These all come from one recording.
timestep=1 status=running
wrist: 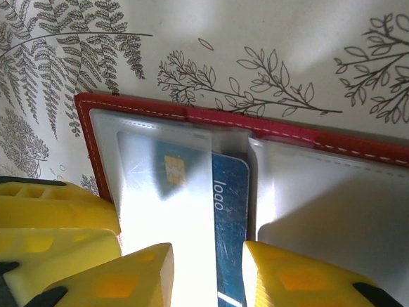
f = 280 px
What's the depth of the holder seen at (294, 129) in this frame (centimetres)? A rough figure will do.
8 cm
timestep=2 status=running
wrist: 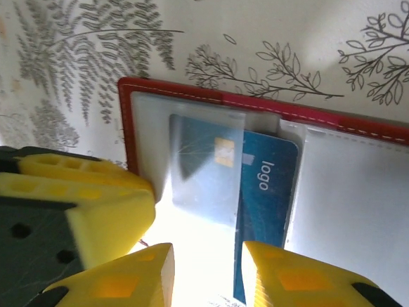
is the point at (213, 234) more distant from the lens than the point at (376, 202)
yes
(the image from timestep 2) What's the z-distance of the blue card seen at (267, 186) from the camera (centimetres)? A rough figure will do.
10 cm
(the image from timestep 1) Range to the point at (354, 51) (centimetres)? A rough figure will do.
6 cm
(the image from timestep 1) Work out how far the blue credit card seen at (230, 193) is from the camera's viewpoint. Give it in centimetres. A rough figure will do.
9 cm
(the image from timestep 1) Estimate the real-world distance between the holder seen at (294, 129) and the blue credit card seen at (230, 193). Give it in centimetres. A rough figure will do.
3 cm
